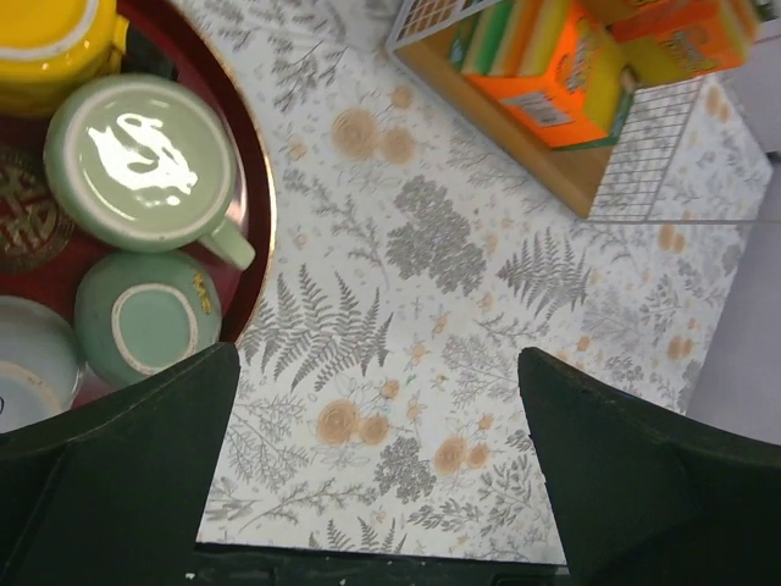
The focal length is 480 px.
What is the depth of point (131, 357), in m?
0.247
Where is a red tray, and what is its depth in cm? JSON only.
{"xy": [50, 283], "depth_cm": 28.0}
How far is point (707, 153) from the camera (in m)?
0.675
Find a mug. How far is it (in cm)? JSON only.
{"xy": [139, 158], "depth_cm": 21.6}
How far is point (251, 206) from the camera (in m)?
0.326
